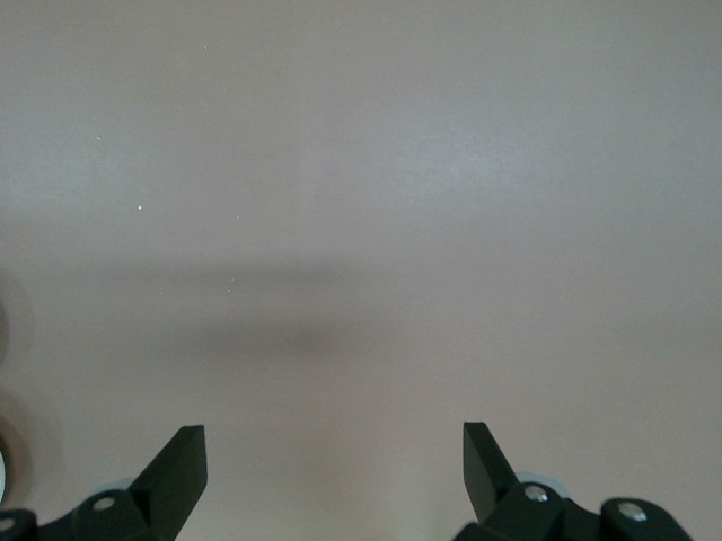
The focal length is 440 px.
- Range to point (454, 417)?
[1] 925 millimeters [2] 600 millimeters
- [2]
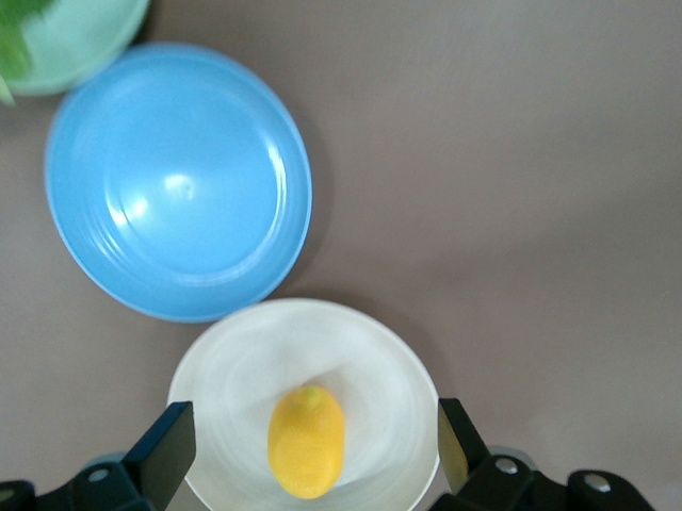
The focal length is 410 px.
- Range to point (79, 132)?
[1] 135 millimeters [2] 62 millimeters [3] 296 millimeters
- [3]
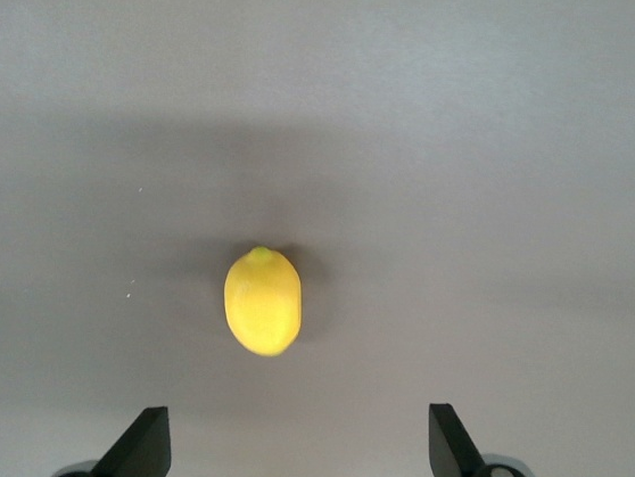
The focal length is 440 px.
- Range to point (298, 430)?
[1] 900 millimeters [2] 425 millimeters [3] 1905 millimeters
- [2]
